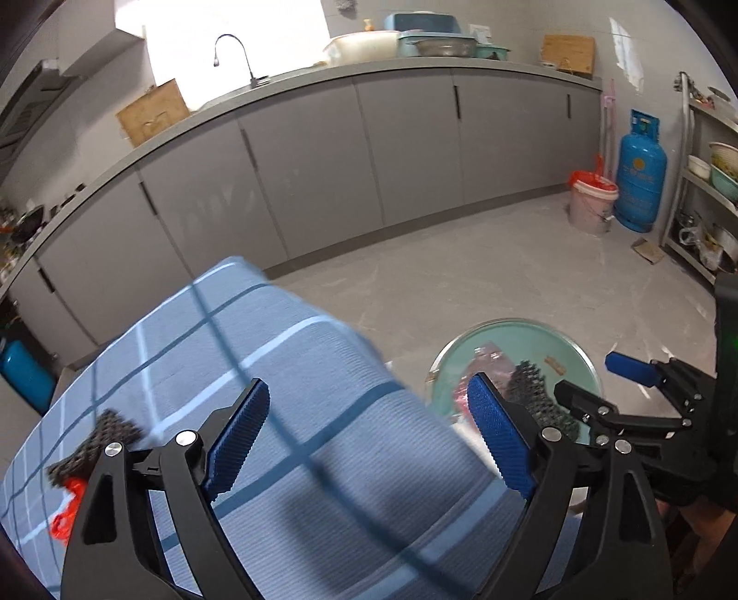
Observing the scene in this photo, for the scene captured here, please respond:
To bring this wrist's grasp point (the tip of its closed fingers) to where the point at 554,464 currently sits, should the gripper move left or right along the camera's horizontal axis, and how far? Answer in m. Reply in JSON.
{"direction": "right", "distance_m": 0.051}

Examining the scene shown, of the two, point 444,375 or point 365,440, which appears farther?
point 444,375

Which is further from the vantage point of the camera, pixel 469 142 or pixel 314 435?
pixel 469 142

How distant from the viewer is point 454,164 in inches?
43.20

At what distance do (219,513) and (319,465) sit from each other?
8.7cm

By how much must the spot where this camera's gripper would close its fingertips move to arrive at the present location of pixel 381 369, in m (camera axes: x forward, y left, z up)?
(0.092, -0.012, -0.018)

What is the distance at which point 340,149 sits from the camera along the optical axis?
93.5 cm

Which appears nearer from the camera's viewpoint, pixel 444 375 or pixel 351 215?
pixel 444 375

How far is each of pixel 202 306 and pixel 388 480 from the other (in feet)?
0.97

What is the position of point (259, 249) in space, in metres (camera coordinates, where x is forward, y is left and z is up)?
(1.087, 0.432, 0.220)

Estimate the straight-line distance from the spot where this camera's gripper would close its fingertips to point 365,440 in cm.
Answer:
6.7

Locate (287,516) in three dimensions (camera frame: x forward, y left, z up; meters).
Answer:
(0.139, 0.050, -0.135)

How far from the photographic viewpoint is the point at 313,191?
1.01 meters

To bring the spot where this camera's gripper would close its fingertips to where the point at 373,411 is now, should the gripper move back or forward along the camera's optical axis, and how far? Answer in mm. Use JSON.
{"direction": "forward", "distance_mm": 53}

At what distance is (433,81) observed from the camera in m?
0.83

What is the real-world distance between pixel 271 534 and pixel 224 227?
3.514ft

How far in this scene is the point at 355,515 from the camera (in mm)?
135

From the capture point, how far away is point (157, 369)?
252mm

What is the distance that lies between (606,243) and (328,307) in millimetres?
1329

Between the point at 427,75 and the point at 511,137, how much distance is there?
528mm

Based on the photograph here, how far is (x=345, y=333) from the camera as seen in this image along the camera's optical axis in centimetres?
25.6

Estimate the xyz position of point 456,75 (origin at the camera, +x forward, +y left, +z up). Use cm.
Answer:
(83.1, -36.4, 91.2)

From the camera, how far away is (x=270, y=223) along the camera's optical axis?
103.6 centimetres

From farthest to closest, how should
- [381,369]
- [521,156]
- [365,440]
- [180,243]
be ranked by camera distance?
[521,156]
[180,243]
[381,369]
[365,440]

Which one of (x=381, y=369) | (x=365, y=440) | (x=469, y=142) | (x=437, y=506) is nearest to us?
(x=437, y=506)

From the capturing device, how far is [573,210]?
1088 millimetres

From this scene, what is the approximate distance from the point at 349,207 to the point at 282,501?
108.0cm
